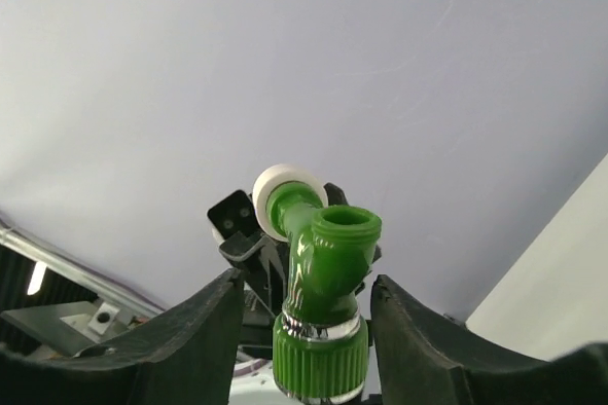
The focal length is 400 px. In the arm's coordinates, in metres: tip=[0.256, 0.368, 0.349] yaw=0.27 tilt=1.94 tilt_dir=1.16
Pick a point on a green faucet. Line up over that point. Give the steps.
Green faucet: pixel (322, 286)
Spot straight below the gripper: (322, 291)
Error right in the picture ≈ 0.000 m
Error up in the picture ≈ 0.005 m
Picture right, in the arm's axes = (cos(yaw), sin(yaw)) = (cos(0.27), sin(0.27)) = (0.964, 0.267)
Picture up, in the arm's axes = (-sin(yaw), cos(yaw)) = (-0.267, 0.964)
Move = error right × picture right + error up × picture up = 0.000 × (0.964, 0.267) + 0.005 × (-0.267, 0.964) = (-0.001, 0.005) m
Target = tip + move = (0.256, 0.368) + (-0.001, 0.005) = (0.255, 0.373) m
Distance to move = √((-0.001)² + 0.005²) = 0.005 m
Already lined up (within 0.02 m)? 0.005 < 0.02, so yes
